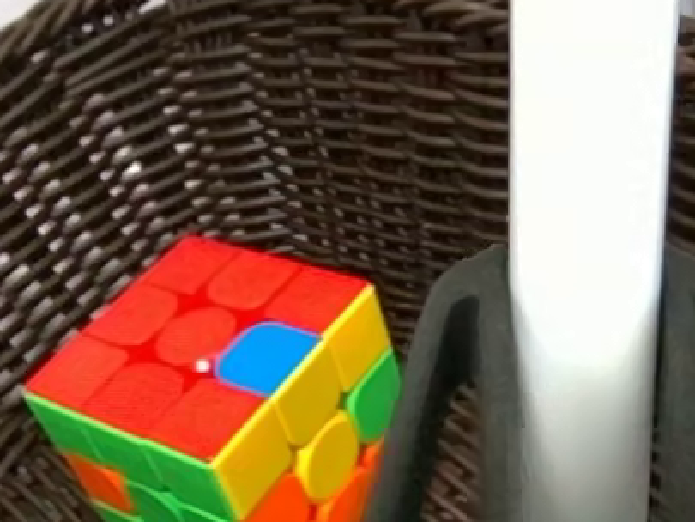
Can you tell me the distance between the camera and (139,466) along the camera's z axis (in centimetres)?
22.9

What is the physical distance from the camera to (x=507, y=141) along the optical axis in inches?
10.23

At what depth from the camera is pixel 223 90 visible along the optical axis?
0.335 m

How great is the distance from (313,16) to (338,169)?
43 millimetres

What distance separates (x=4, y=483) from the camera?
310 mm

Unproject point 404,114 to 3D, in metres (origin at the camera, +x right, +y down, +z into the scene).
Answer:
(0.015, -0.037, 0.284)

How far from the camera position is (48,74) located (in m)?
0.319

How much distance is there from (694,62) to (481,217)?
0.078 metres

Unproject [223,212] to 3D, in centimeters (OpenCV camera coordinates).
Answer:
(-3.6, -1.4, 34.8)

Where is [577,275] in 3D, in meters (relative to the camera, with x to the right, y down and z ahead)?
(0.022, 0.001, 0.102)

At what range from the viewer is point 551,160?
0.328 feet

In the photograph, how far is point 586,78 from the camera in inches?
3.81

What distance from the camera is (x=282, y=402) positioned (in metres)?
0.223

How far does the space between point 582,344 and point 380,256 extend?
0.216m

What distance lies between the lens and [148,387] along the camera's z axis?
0.761 ft
